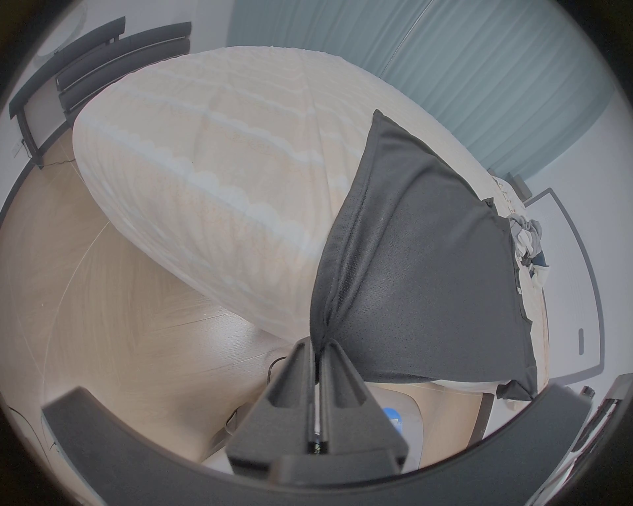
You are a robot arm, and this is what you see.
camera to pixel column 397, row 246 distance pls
Approx. 145 mm.
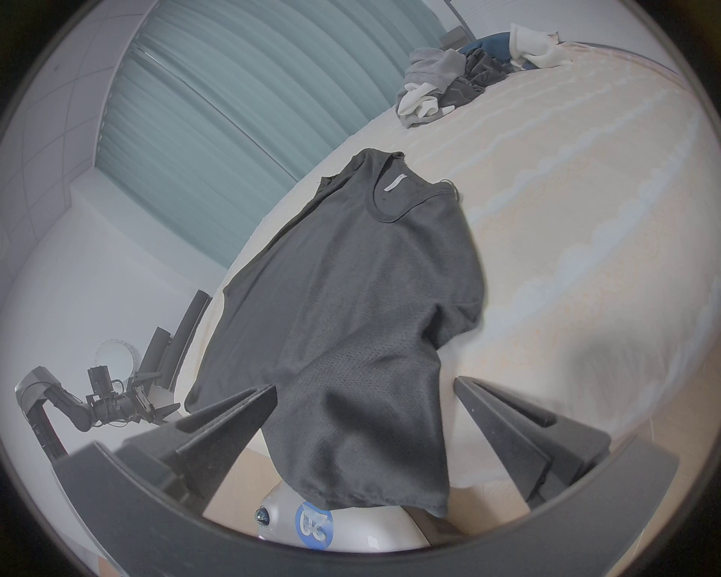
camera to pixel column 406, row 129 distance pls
Approx. 356 mm.
